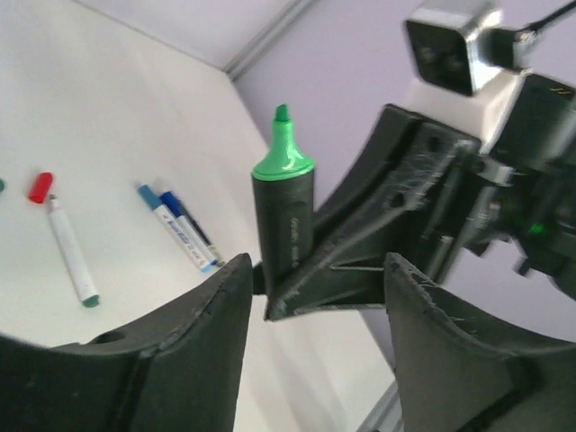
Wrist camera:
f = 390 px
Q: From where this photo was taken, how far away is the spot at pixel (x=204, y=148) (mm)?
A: 617 mm
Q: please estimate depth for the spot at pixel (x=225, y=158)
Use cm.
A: 64.5 cm
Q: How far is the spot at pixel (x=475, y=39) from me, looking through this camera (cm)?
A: 17.2 cm
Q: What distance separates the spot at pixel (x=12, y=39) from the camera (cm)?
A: 44.8 cm
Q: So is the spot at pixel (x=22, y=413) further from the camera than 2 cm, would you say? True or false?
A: true
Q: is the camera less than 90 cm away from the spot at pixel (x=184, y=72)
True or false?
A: true
